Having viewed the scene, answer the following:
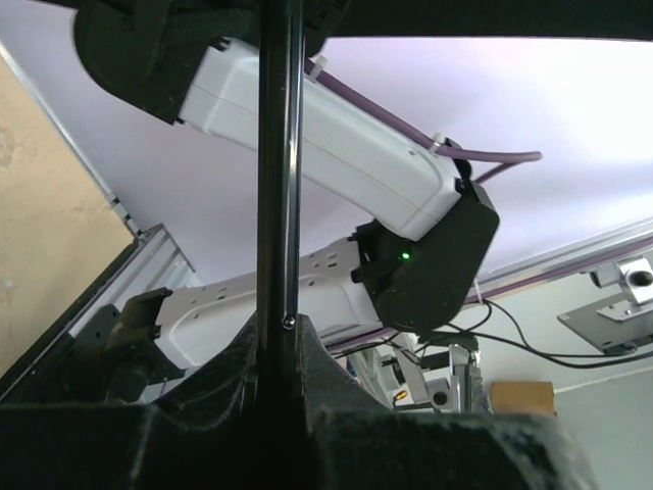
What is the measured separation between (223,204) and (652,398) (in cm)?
253.3

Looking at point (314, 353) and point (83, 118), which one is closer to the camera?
point (314, 353)

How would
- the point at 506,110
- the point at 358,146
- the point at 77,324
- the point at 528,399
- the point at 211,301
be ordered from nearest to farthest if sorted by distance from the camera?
the point at 358,146 < the point at 211,301 < the point at 77,324 < the point at 506,110 < the point at 528,399

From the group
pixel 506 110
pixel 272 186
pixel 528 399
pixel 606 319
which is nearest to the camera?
pixel 272 186

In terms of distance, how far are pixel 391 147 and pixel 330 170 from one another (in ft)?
0.135

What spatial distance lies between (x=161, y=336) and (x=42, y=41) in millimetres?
463

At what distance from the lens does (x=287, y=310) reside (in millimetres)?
96

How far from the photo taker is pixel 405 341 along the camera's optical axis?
0.761m

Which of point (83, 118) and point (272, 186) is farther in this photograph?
point (83, 118)

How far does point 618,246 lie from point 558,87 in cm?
24.1

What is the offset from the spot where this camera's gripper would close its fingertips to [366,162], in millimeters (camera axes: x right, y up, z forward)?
(40, 77, 134)

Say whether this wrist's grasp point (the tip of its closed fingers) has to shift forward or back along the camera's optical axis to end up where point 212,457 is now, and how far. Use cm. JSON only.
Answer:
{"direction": "back", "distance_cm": 10.2}

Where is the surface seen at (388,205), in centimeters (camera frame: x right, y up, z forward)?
(4.1, 2.6, 29.9)

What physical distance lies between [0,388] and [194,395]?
430 mm

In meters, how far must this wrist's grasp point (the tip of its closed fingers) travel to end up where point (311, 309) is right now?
0.221

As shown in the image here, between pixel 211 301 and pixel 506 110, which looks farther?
pixel 506 110

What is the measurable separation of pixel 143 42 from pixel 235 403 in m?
0.200

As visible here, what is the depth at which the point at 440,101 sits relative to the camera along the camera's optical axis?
57.0 centimetres

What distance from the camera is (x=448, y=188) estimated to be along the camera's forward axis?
0.292 metres

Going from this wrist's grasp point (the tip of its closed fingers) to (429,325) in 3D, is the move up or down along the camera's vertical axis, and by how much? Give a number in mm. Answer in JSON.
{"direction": "down", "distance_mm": 36}

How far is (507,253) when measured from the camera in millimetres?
677

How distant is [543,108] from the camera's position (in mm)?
566

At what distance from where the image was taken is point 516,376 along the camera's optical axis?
2.532 metres

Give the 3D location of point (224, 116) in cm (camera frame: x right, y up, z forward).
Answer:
(-5.9, 7.4, 25.2)

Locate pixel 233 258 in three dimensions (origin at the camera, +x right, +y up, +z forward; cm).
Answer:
(-15.4, -2.3, 71.8)

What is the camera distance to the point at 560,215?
637mm

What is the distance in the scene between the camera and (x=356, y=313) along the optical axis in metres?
0.365
